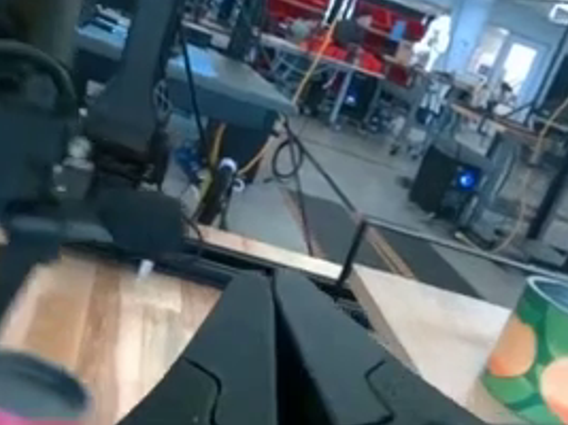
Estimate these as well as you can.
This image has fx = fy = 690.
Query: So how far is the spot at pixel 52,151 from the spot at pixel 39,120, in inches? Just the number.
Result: 0.5
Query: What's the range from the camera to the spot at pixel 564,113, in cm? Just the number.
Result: 481.1
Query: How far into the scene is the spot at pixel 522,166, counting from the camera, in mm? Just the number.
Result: 4784
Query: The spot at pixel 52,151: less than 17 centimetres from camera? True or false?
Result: false
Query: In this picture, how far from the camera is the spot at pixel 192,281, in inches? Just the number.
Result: 28.6
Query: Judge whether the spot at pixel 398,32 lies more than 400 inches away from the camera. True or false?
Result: false
